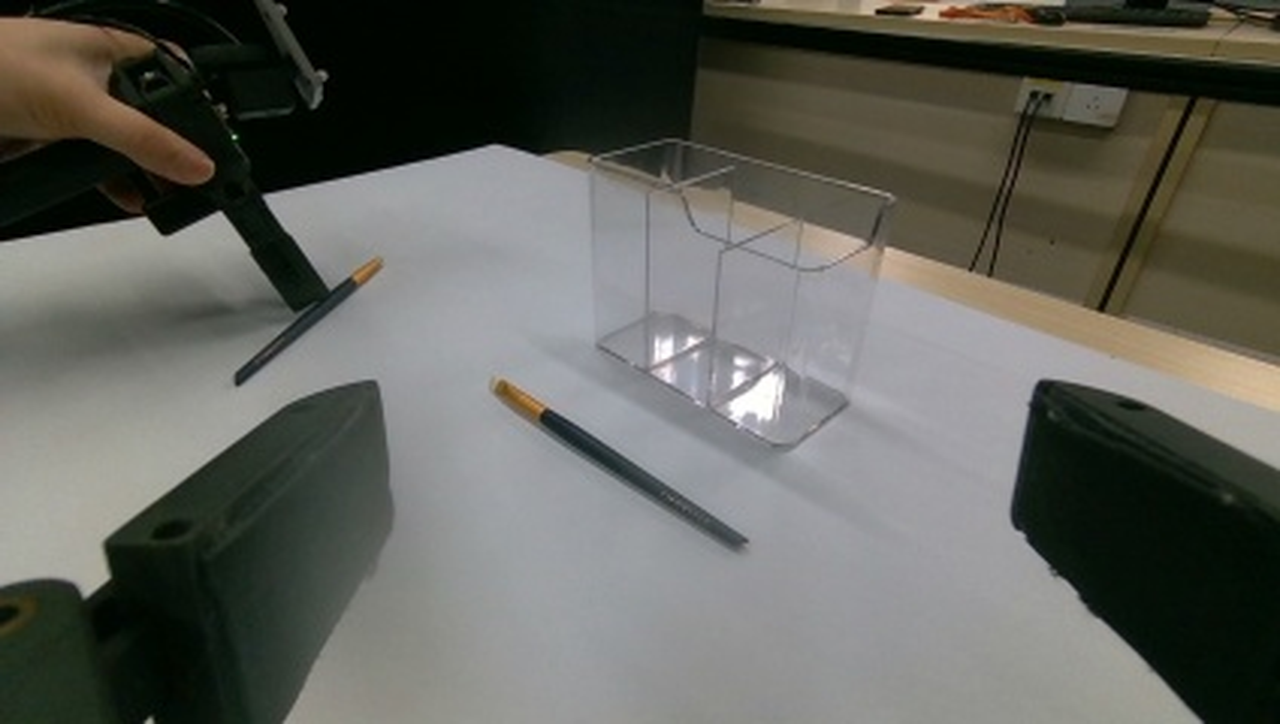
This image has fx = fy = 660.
<question>Exceeds 250mm in width: the organizer? Return a boolean.</question>
<answer>false</answer>
<question>Which sits further from the lens, the organizer or the pencil located at 517,399?</question>
<answer>the pencil</answer>
